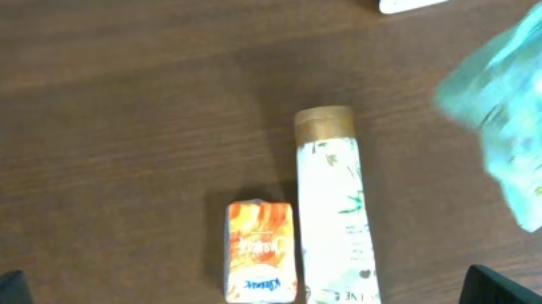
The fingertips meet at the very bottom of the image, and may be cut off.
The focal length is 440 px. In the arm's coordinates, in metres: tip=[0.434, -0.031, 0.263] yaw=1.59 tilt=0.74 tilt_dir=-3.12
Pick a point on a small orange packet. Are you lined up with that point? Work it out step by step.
Small orange packet: at (262, 283)
Going straight down, the gripper lands at: (248, 275)
Error right in the image ≈ 0.010 m
Error up in the image ≈ -0.005 m
Image right, in the arm's axes = (cos(yaw), sin(yaw)) = (cos(1.59), sin(1.59)) = (-0.019, 1.000)
Image up, in the arm's axes = (-sin(yaw), cos(yaw)) = (-1.000, -0.019)
Move = error right * image right + error up * image up = 0.010 * (-0.019, 1.000) + (-0.005) * (-1.000, -0.019) = (0.005, 0.010) m
Target = tip + move = (0.434, -0.031) + (0.005, 0.010) = (0.439, -0.021) m
Distance to move = sqrt(0.005^2 + 0.010^2) = 0.011 m
Lined up (within 0.02 m)? 0.011 < 0.02, so yes
